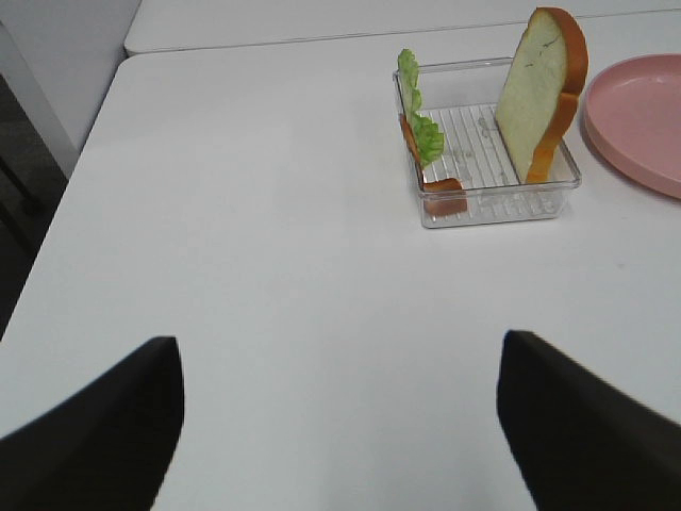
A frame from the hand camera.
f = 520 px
Prompt: Estimate how far from the lens the spot at 374,42 is.
Response: 68.1 cm

Prompt: Who's closer to the camera, the spot at 371,32 or the spot at 501,409?
Response: the spot at 501,409

Prompt: Does the spot at 96,314 lie beyond 60 cm of the camera?
Response: no

Prompt: Checking: how far is the spot at 677,212 from my camera right now?
Response: 46.6 cm

Prompt: need distance the spot at 371,32 to the spot at 96,314
Response: 48.8 cm

Prompt: Estimate how far the spot at 677,212 lies from the spot at 501,409 in the physical scene.
Response: 43.8 cm

